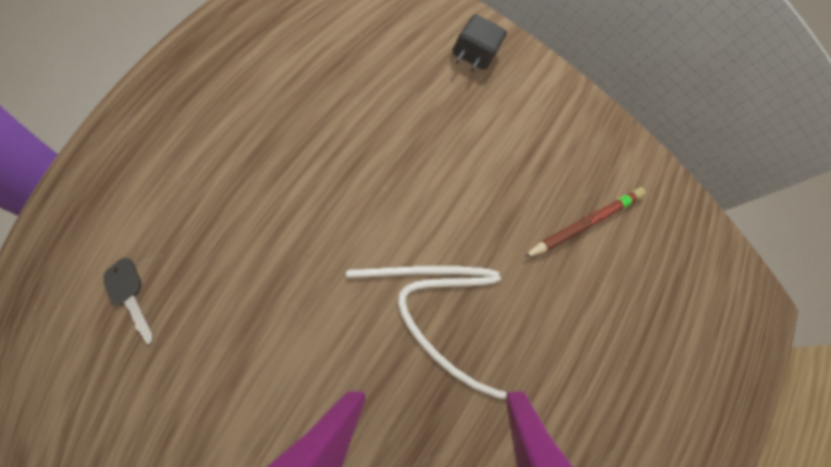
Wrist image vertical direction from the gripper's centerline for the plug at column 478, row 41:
up
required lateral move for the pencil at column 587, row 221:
right
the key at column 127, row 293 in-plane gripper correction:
0.197m left, then 0.021m up
